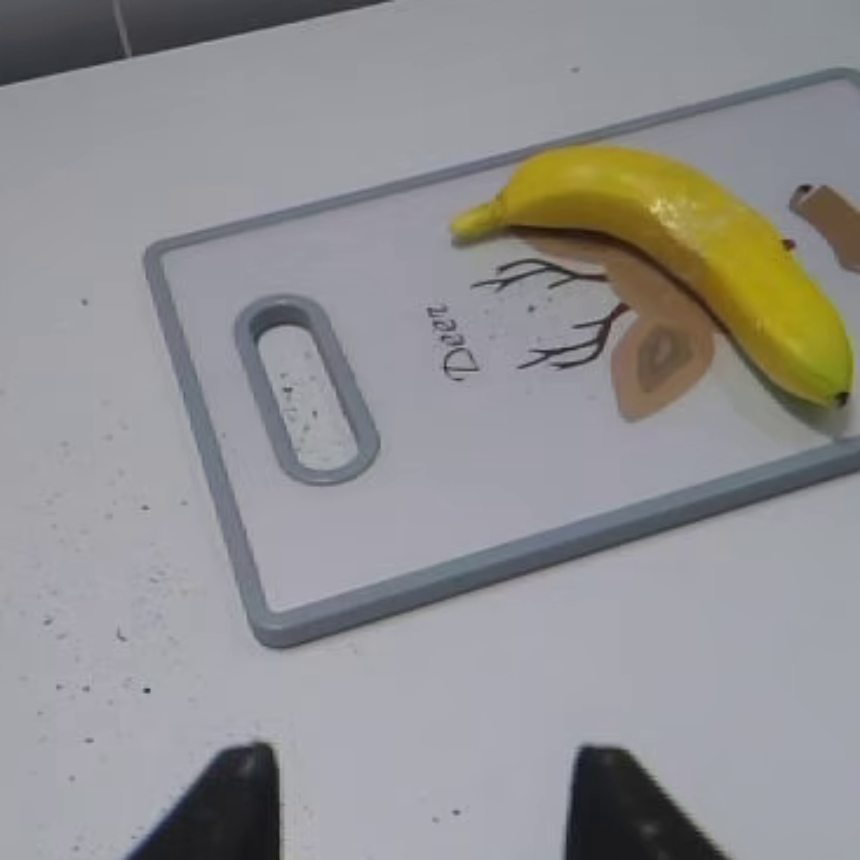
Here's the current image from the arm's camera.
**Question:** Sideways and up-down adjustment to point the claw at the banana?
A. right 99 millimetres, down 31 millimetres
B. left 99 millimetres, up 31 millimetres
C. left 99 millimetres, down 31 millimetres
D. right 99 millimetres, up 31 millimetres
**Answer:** D

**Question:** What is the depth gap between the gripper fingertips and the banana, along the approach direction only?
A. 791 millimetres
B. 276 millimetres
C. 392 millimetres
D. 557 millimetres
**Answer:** C

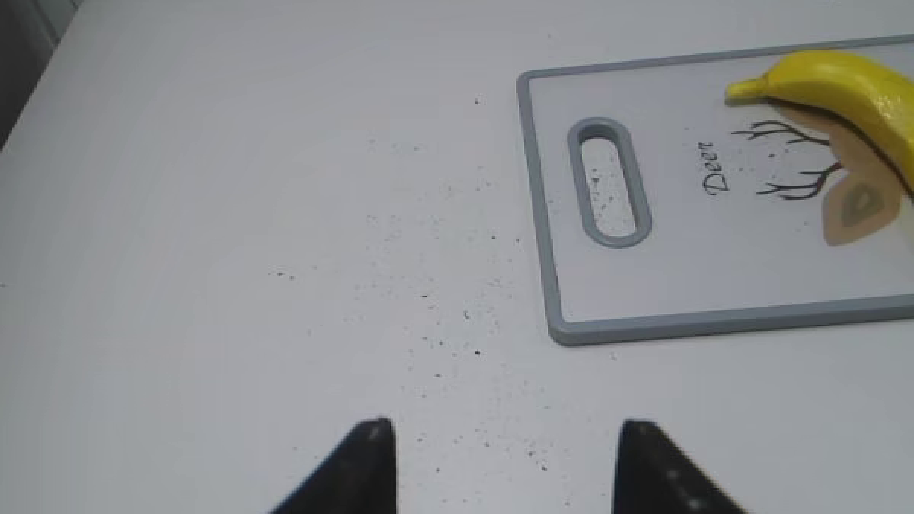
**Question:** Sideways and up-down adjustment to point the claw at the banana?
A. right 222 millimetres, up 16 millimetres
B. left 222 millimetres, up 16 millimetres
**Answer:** A

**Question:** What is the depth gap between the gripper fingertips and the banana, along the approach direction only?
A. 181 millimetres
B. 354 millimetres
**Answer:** B

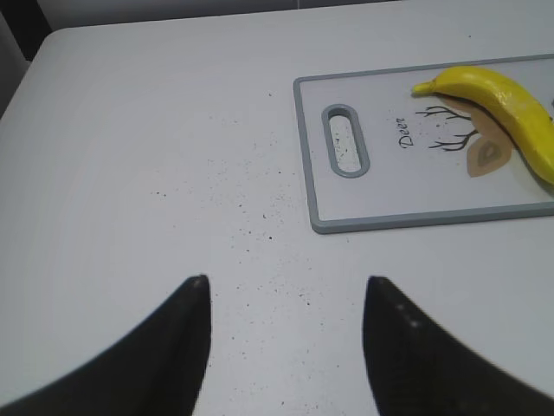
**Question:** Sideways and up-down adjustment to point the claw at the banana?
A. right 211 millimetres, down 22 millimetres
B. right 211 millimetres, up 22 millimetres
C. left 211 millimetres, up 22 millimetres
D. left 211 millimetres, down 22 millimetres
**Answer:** B

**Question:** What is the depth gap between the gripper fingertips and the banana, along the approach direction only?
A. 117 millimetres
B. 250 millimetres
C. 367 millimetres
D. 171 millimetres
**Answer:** C

